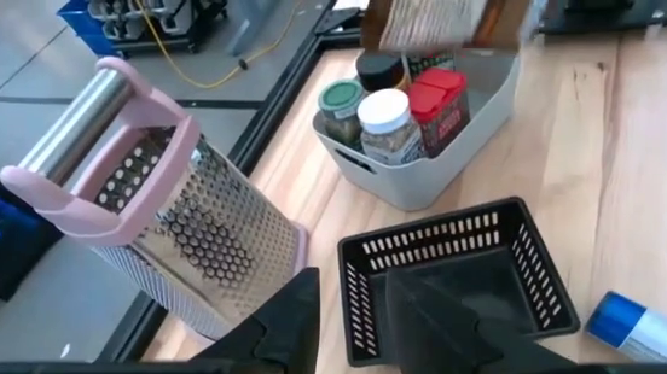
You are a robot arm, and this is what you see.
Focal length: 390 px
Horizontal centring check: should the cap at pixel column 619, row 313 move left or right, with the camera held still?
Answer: left
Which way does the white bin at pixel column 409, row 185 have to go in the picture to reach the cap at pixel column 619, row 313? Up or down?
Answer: down
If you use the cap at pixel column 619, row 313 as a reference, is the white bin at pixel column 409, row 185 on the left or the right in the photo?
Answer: left
